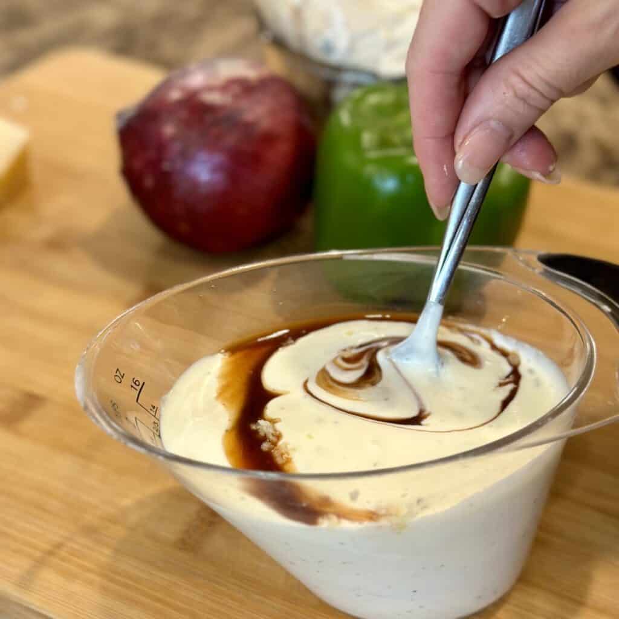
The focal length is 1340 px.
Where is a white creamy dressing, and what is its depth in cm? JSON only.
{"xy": [384, 401], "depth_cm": 36.3}
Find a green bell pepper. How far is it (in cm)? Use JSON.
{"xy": [392, 181], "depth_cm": 46.9}
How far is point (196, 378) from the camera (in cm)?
37.8
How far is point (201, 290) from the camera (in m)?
0.39
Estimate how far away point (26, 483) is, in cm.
40.3
